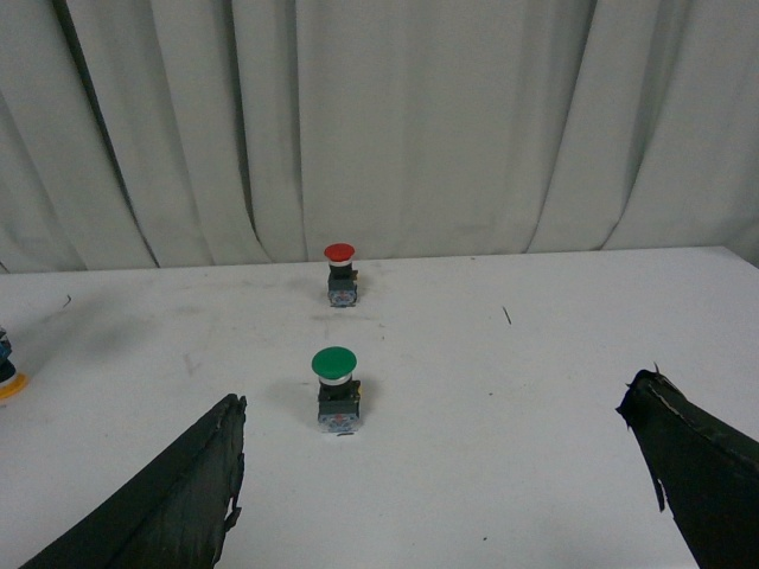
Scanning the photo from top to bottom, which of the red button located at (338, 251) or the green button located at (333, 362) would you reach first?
The red button.
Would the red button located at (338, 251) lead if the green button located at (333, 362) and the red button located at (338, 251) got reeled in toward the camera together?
No.
